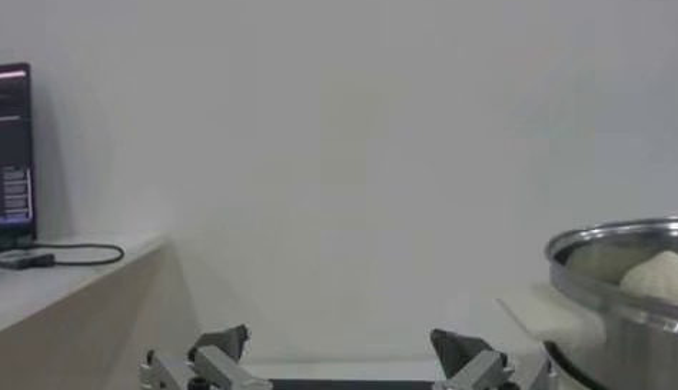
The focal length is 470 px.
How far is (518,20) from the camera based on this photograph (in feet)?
2.05

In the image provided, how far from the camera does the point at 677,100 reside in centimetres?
61.0

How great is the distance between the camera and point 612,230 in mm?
447

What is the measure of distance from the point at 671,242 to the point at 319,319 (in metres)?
0.43

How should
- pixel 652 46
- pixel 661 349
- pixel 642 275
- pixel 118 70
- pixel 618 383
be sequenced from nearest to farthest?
pixel 661 349 → pixel 618 383 → pixel 642 275 → pixel 652 46 → pixel 118 70

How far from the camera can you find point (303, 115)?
664mm

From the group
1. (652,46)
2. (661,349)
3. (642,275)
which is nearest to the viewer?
(661,349)

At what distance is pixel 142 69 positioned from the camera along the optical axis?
0.69 meters

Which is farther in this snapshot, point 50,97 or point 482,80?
point 50,97

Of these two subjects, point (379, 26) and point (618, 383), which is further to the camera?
point (379, 26)

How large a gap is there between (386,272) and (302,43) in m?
0.34

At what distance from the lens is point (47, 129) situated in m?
0.71

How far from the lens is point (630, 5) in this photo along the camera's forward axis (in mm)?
610

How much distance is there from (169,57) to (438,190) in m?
0.43

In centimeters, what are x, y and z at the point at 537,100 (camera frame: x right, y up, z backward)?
(25.8, 12.2, -62.9)

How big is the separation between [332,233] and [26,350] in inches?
21.65

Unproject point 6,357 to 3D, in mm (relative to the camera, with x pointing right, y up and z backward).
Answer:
(-556, -271, -746)

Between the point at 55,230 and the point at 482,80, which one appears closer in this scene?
the point at 482,80

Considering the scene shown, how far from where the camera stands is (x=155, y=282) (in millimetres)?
706

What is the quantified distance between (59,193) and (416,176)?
1.789 ft

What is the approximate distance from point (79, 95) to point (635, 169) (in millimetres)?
787

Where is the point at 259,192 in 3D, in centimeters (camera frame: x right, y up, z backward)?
(-11.5, 0.4, -67.8)

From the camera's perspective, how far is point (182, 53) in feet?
2.22
